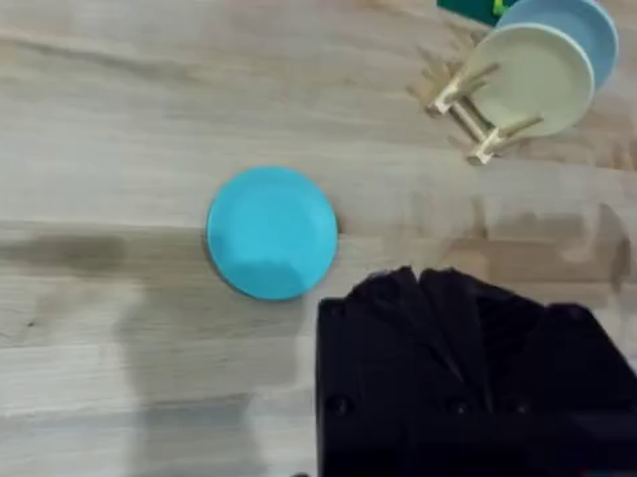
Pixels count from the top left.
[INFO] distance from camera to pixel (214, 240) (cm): 39.6
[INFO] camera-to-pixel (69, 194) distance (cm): 36.4
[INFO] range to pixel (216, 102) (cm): 41.5
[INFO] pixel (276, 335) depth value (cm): 41.5
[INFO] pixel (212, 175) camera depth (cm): 40.7
